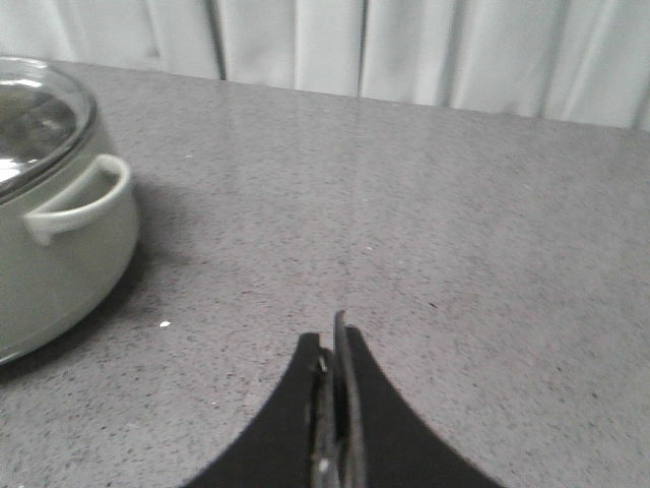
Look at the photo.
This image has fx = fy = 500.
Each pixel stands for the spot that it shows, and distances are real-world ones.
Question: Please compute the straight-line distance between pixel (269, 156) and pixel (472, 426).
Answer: 36.0 cm

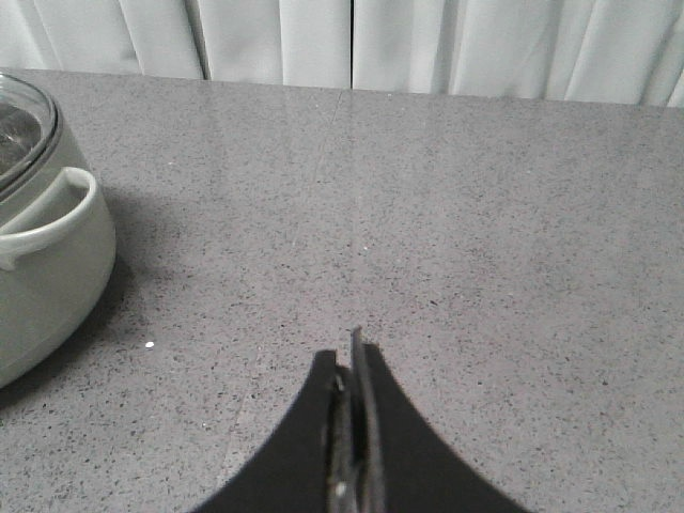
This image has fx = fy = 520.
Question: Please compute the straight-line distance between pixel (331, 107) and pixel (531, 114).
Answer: 24.0 cm

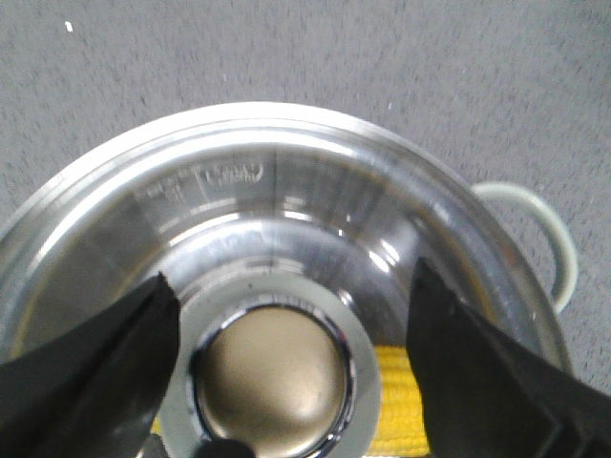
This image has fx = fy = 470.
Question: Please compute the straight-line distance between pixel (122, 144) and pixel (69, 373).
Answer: 14.4 cm

